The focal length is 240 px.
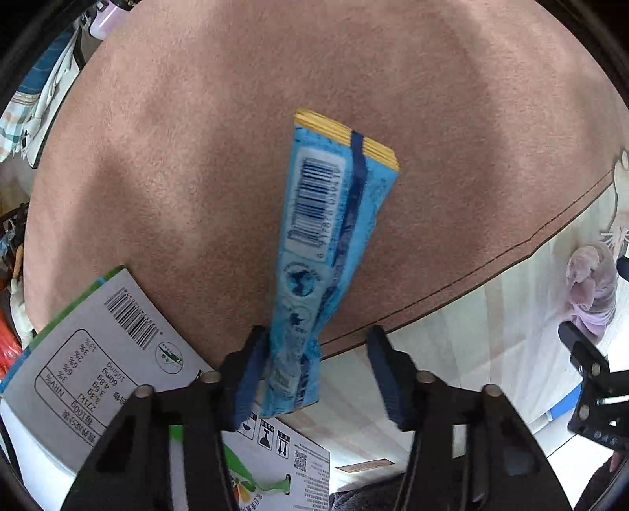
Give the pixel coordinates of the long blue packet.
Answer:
[330, 236]

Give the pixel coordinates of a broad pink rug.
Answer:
(275, 118)

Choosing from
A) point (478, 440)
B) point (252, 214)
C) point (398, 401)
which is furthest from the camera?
point (252, 214)

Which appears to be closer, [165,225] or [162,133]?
[162,133]

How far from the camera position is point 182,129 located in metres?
0.078

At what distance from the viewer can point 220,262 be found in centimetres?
10.9

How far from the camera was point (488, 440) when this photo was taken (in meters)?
0.043

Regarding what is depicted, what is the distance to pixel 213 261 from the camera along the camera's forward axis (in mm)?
109

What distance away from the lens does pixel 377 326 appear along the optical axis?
0.118m

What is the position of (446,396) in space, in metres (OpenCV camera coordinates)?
(0.043, 0.042, 0.063)

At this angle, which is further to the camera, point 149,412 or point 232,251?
point 232,251

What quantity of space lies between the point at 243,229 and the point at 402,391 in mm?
90

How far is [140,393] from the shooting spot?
0.198 feet

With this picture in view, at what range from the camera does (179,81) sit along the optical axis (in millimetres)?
66

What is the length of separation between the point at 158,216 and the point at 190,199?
0.074 feet

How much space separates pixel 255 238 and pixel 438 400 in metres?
0.094

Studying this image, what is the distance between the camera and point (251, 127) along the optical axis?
0.078 meters

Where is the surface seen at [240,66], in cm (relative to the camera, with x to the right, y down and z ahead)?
(-2.8, -7.6, 6.4)

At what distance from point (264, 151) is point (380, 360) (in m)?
0.099
